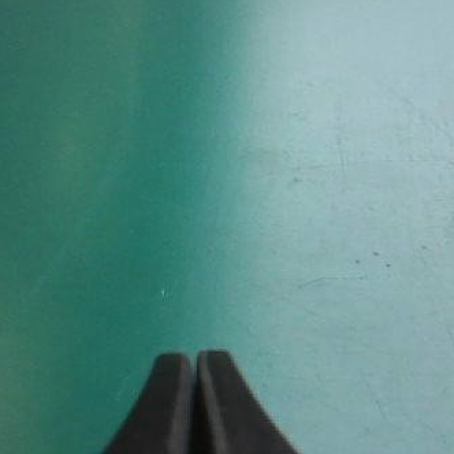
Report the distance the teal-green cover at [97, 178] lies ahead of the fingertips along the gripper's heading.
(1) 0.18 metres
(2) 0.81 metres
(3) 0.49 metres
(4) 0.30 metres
4

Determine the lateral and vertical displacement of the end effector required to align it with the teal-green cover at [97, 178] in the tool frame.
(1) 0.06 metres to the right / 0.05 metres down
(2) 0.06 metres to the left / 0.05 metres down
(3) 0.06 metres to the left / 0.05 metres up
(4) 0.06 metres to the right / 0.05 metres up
2

